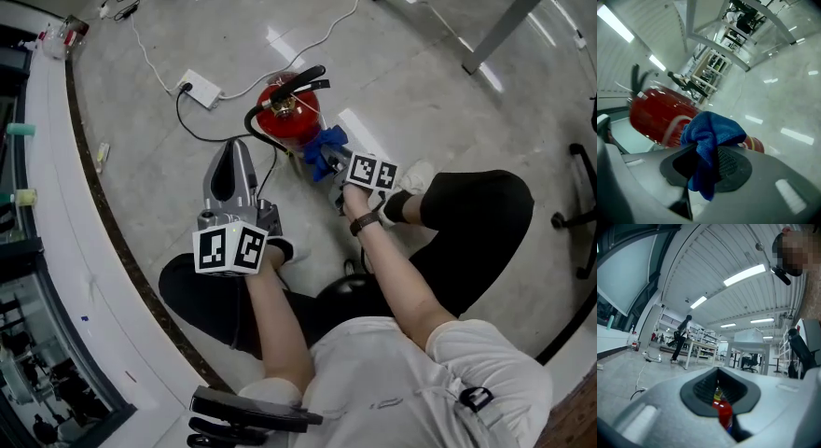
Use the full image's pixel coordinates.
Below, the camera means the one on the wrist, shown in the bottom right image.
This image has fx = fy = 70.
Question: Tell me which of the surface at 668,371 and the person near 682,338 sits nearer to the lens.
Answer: the surface at 668,371

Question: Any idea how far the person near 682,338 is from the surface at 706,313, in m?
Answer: 2.68m

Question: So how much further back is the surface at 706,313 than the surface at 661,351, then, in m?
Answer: 1.41m

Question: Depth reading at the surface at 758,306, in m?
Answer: 2.29m

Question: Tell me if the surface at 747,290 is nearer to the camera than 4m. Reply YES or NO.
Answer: YES

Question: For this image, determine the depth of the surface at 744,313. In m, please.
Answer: 3.00m

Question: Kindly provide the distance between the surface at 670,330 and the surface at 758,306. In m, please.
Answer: 6.76m

